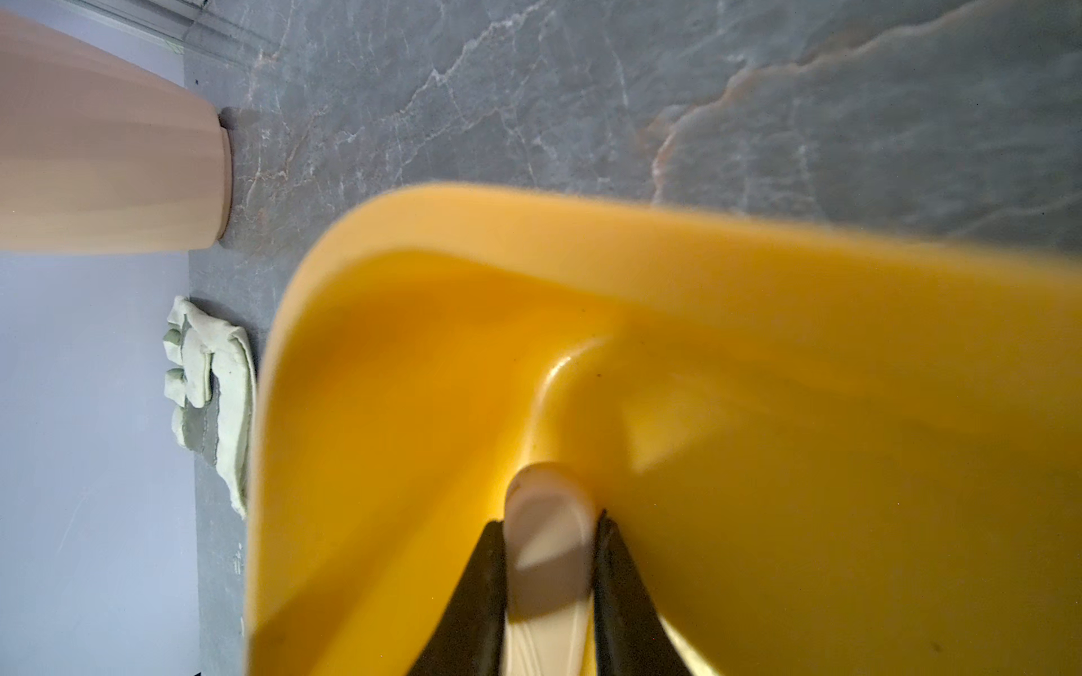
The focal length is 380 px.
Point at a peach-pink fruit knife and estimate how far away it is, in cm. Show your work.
Location: (545, 528)
Edge pixels: (506, 569), (593, 571)
Apparent size = √((593 - 506)² + (571 - 569)²) = 87 px
Actual size ≈ 1.8 cm
Distance = focal length · actual size / apparent size = 380 · 1.8 / 87 = 7.9 cm
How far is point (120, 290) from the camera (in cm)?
36.2
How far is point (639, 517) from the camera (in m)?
0.088
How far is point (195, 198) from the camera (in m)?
0.258
